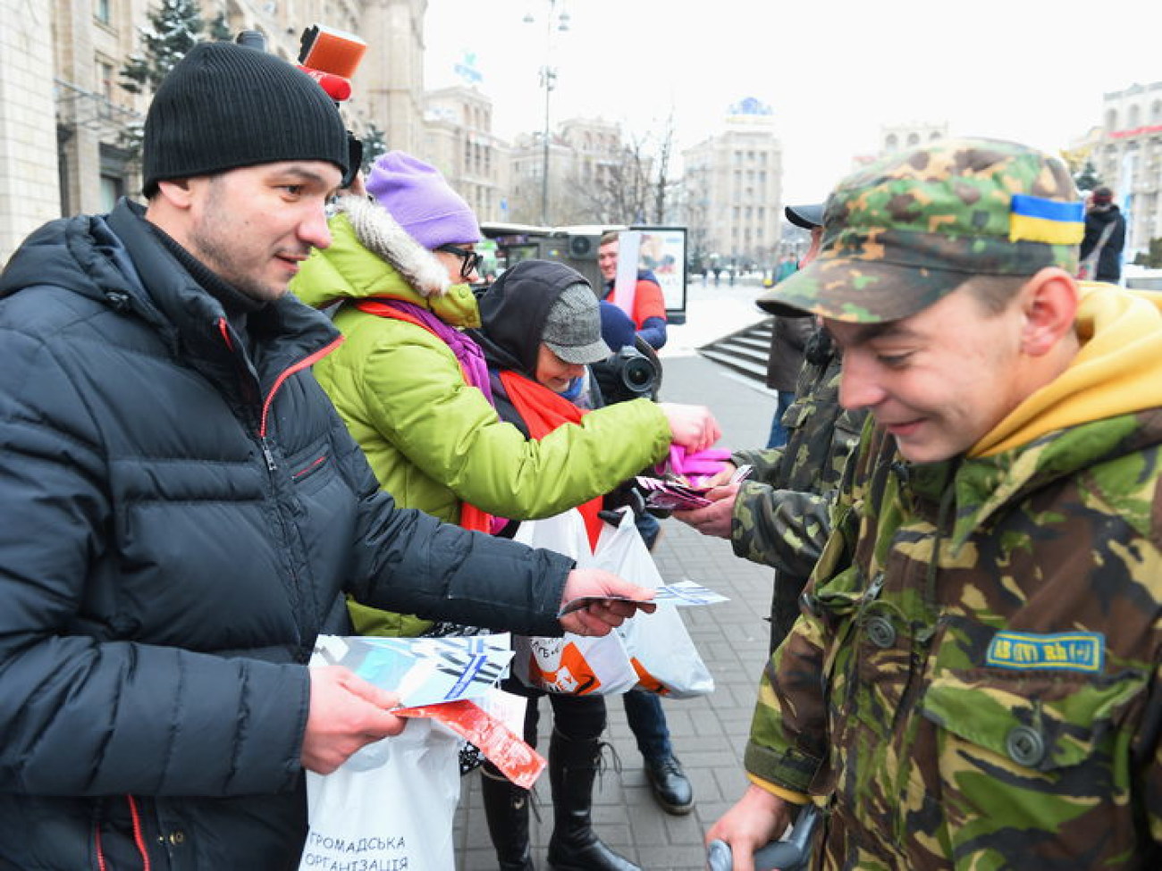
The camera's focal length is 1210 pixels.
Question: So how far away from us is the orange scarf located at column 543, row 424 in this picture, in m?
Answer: It's about 2.471m away.

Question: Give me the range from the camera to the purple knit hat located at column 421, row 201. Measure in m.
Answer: The depth is 2.388m.

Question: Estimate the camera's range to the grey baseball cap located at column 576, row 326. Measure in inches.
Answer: Looks like 96.6in.

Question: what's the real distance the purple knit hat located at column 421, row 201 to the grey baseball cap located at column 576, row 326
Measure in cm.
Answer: I'd say 39.4cm.

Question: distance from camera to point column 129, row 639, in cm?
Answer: Roughly 158.8cm from the viewpoint.

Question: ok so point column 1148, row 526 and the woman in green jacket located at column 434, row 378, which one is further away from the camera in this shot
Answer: The woman in green jacket located at column 434, row 378 is deeper.

